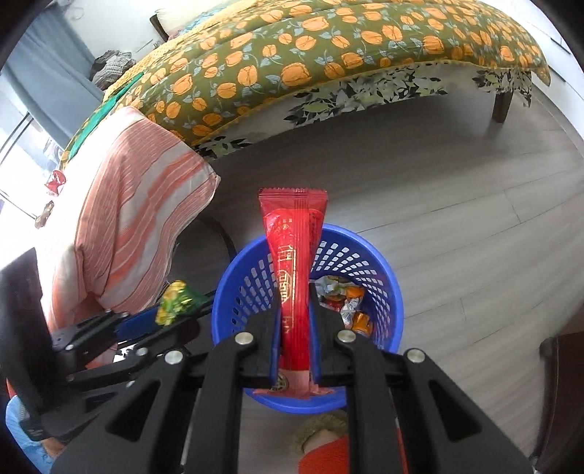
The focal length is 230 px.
What is the depth value of the spot at (371, 216)?
A) 0.549 meters
B) 0.147 meters
C) 0.285 meters
D) 1.060 meters
Answer:
A
What's the z-distance of the spot at (437, 199) from the camera?
A) 1.096 meters
B) 2.380 meters
C) 0.504 meters
Answer:
C
Range to the spot at (179, 119)?
A) 0.382 meters
B) 0.080 meters
C) 0.175 meters
Answer:
A
